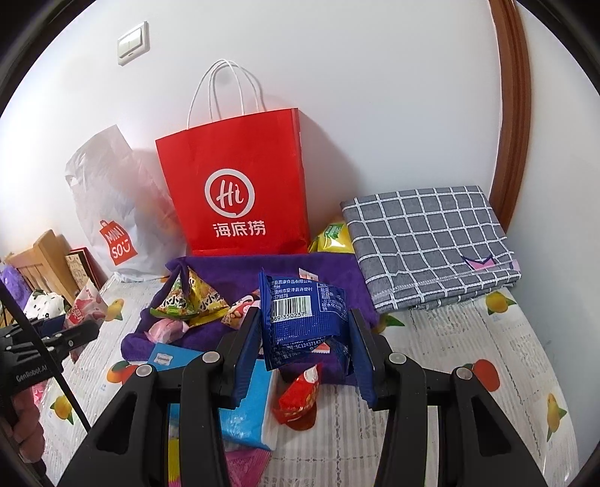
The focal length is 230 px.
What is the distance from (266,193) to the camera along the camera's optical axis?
0.334 meters

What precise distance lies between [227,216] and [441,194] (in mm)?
412

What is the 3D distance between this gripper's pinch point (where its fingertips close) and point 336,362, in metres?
0.126

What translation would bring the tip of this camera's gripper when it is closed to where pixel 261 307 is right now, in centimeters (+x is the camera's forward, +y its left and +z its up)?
(-1.7, 2.3, 1.0)

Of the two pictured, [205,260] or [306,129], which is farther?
[205,260]

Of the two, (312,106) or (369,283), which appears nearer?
(369,283)

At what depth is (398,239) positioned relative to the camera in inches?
14.69

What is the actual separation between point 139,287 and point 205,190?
27.0 cm

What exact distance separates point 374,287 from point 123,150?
49.1cm

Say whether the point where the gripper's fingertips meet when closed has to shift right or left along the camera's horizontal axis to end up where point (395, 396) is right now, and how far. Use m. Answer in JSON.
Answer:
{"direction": "right", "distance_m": 0.028}

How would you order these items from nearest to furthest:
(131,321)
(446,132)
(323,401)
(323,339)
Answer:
(323,339), (323,401), (131,321), (446,132)

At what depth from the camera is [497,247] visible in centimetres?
34.4

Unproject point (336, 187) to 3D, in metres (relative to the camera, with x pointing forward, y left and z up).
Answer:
(0.436, -0.062, 0.132)

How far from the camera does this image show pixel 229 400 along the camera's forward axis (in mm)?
63

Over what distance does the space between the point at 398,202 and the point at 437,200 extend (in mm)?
89

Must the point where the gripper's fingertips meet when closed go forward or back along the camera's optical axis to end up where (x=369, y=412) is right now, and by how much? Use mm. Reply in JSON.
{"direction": "forward", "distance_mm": 71}

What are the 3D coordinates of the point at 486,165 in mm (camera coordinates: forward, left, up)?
(378, -416, 206)

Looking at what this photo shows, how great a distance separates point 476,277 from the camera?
0.304 m

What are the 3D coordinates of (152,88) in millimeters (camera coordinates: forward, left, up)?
(292, 304, 332)

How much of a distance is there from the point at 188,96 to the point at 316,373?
48.6 cm

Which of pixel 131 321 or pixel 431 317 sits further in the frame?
pixel 131 321

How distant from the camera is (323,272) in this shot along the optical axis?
376mm

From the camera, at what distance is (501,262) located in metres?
0.320

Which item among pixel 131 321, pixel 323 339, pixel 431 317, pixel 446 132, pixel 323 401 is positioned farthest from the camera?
pixel 446 132

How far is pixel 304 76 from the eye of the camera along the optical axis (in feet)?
1.020

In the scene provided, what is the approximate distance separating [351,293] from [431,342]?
0.134m

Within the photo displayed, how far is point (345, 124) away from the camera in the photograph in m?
0.364
